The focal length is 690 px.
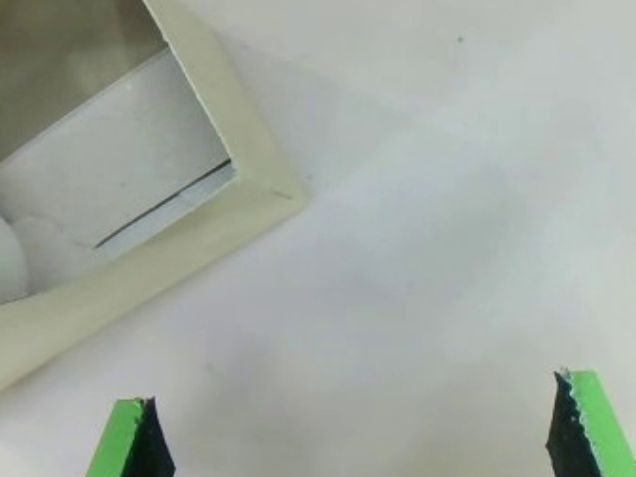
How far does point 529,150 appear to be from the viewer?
0.758ft

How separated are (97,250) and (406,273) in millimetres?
118

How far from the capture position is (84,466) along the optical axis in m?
0.256

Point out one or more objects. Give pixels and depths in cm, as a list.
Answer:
- brown cardboard carrier (61,167): 26.3 cm

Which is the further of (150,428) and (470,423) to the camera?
(470,423)

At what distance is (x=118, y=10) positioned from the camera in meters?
0.210

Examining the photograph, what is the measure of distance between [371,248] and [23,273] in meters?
0.139

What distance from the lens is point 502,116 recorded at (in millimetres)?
234

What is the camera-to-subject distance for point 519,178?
0.231 m

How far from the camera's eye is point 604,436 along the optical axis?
108mm

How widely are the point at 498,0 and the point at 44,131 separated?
0.186 meters

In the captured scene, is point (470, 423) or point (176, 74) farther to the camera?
point (176, 74)

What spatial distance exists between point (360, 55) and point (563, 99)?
7.5 cm

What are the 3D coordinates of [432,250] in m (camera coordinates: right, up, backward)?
(0.040, -0.004, -0.236)

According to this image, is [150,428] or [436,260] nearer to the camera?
[150,428]

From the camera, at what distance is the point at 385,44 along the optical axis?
243 millimetres

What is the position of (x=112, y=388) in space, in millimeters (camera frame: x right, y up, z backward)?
(-80, -58, -255)

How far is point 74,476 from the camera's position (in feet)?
0.840
